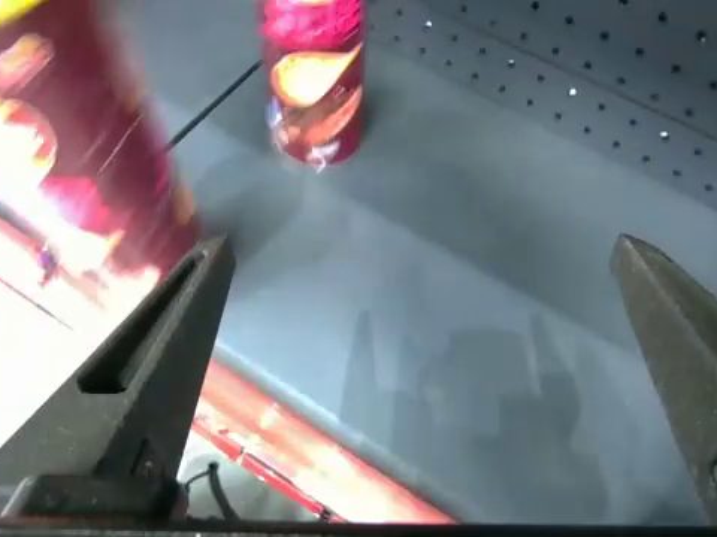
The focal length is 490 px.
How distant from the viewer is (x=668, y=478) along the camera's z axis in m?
0.274

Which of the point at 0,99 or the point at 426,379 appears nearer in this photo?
the point at 0,99

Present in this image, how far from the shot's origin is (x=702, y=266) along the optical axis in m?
0.342

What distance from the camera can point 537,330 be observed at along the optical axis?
31.4 centimetres

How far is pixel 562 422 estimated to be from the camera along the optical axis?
0.939 ft

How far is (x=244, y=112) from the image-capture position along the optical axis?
15.69 inches

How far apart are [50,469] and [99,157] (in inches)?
5.80

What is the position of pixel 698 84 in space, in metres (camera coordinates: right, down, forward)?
(0.225, -0.122, 0.318)

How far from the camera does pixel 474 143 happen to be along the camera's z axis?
387mm

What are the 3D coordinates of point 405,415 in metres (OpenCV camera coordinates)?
(0.028, 0.085, 0.285)

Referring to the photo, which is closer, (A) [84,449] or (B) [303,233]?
(A) [84,449]

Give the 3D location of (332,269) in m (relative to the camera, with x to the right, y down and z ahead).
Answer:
(-0.017, 0.001, 0.330)

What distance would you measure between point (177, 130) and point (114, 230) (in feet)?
0.631

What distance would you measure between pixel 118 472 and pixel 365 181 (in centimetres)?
31.2

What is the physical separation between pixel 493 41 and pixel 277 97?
177mm

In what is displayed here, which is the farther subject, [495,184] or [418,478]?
[495,184]

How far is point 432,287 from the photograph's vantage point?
0.325 metres

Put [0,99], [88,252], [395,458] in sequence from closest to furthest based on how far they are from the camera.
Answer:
[0,99]
[88,252]
[395,458]

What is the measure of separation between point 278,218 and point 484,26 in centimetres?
21.3

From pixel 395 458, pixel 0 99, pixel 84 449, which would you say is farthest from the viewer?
pixel 395 458

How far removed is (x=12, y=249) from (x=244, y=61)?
227mm

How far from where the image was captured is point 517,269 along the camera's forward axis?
0.334 metres

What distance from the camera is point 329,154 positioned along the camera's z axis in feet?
1.182
